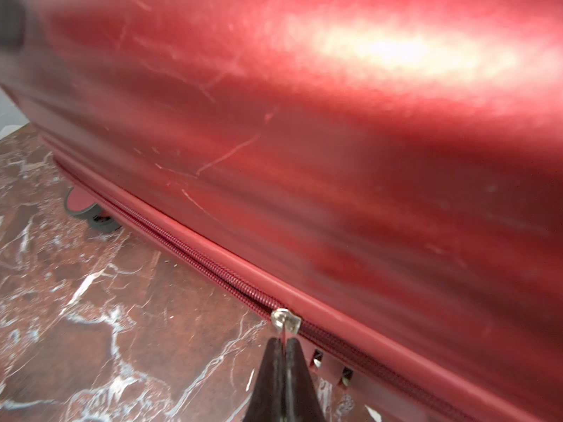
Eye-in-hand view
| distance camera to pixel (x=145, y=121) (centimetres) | 7.8 |
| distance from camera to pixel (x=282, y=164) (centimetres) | 6.0 |
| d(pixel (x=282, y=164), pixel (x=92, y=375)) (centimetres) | 28.4 |
